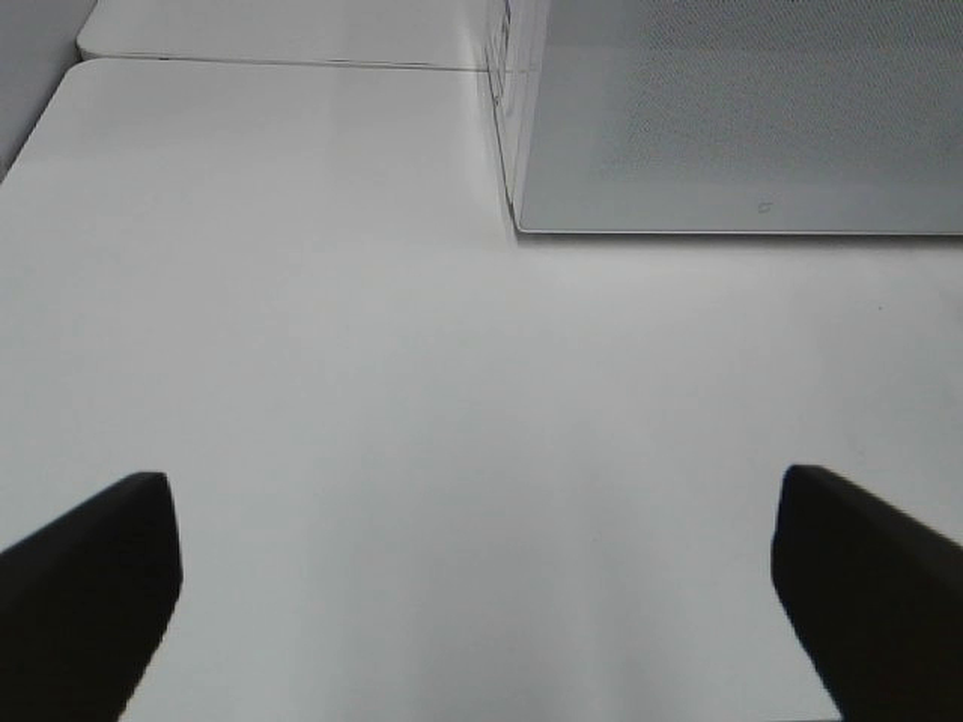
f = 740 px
Query: which direction should the robot hand go, and how much, to face the microwave near (653, 116) straight on
Use cm.
Result: 10.5 centimeters right, 3.4 centimeters up
Query: would 50 centimeters of forward travel leave the gripper short of the microwave near (653, 116)
Result: nope
